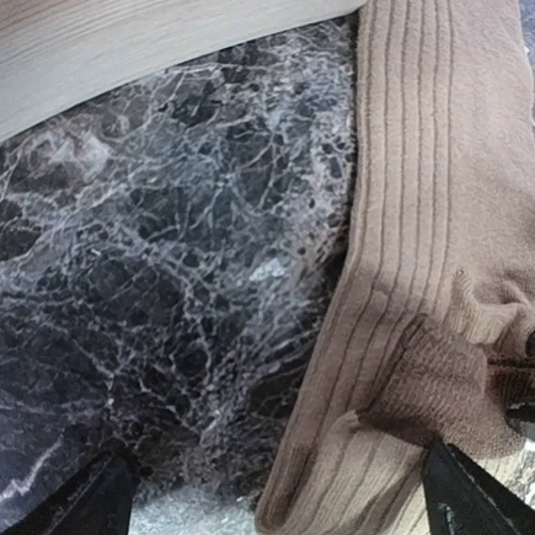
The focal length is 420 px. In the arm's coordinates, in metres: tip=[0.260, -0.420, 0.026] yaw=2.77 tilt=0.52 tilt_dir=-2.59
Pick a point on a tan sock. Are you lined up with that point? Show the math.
Tan sock: at (442, 295)
Where the gripper would land: (271, 465)
Error right in the image ≈ 0.053 m
Error up in the image ≈ 0.040 m
Image right, in the arm's axes = (cos(yaw), sin(yaw)) = (cos(2.77), sin(2.77)) = (-0.932, 0.363)
Image up, in the arm's axes = (-sin(yaw), cos(yaw)) = (-0.363, -0.932)
Move = error right · image right + error up · image up = 0.053 · (-0.932, 0.363) + 0.040 · (-0.363, -0.932) = (-0.064, -0.018) m
Goal = tip + move = (0.260, -0.420) + (-0.064, -0.018) = (0.196, -0.438) m
Length of the move = √((-0.064)² + (-0.018)²) = 0.066 m
Lined up (within 0.02 m)? 0.066 ≥ 0.02, so no
